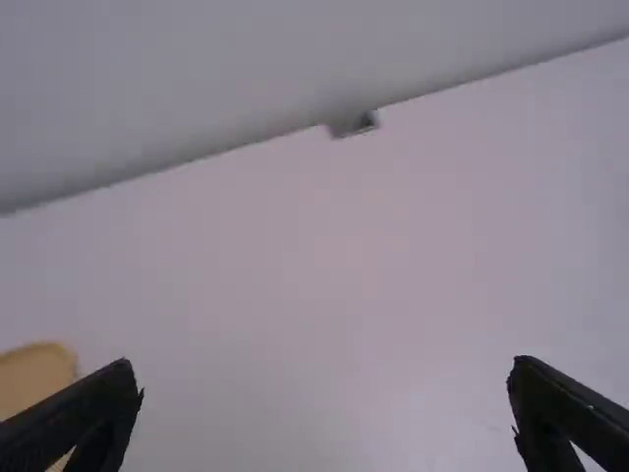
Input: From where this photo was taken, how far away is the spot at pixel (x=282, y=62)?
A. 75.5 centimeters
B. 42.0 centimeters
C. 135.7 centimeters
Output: B
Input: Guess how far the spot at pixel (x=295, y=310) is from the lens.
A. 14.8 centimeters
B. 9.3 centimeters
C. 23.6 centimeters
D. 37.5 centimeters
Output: D
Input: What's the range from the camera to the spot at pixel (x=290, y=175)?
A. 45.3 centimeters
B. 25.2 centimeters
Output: A
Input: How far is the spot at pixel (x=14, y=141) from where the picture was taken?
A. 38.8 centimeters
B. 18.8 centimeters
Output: A
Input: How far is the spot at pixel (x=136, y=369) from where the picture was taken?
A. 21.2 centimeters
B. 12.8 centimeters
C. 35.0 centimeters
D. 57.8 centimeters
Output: C
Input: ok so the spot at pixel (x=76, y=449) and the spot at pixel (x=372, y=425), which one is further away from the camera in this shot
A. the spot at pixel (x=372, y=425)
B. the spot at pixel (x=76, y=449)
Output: A
